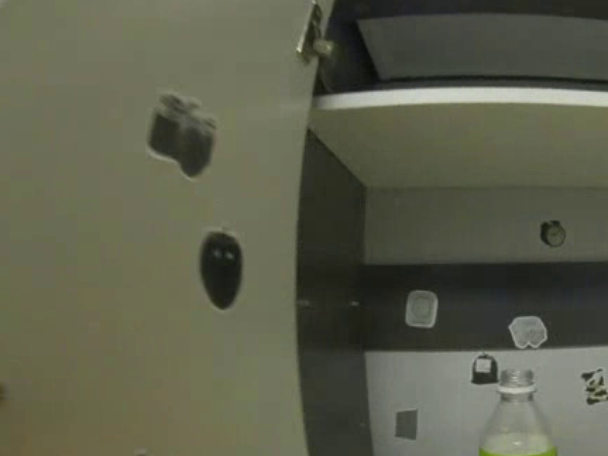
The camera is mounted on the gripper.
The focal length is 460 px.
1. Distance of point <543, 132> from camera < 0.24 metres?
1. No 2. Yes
1
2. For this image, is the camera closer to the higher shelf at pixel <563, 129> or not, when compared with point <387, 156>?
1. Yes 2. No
1
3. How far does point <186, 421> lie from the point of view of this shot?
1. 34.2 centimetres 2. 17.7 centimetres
2
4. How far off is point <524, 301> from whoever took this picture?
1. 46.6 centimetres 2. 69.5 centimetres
1
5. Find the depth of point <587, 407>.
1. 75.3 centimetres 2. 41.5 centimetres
2
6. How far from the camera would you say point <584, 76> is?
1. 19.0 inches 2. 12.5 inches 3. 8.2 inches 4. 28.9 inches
1
